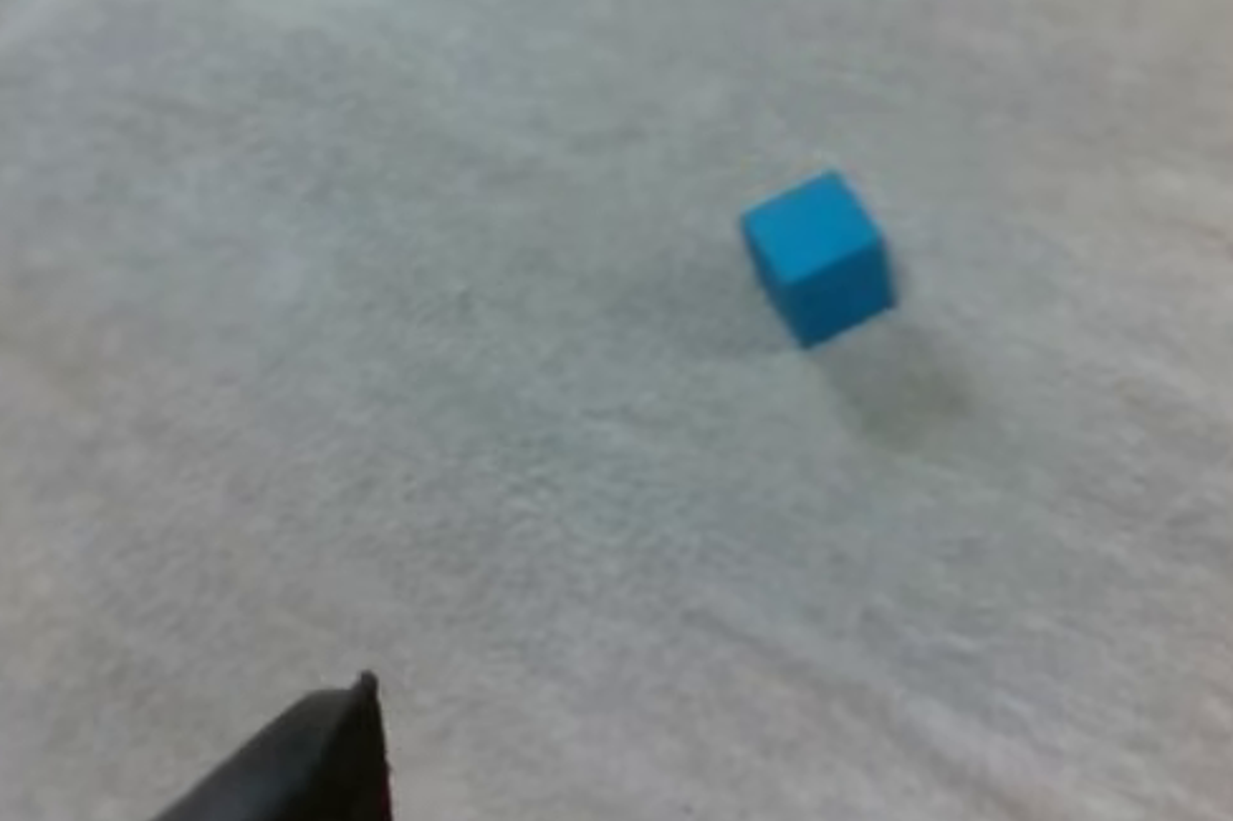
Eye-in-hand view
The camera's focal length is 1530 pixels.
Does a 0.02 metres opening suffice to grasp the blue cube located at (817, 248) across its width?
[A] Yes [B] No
B
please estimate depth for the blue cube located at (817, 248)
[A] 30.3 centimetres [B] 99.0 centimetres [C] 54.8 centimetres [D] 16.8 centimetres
C
